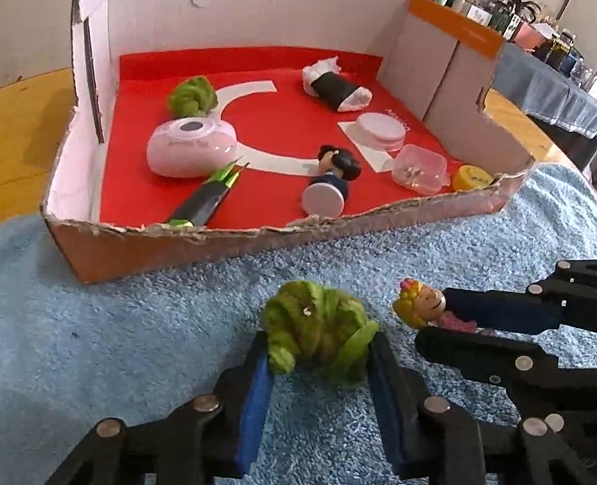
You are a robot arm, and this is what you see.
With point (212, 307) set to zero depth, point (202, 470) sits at -3.4in.
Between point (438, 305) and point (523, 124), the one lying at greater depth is point (523, 124).
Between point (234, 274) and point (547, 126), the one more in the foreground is point (234, 274).
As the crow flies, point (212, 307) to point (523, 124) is 20.1in.
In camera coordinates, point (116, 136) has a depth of 7.9in.
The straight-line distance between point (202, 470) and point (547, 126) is 62.3in.
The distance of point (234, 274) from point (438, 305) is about 3.7in.
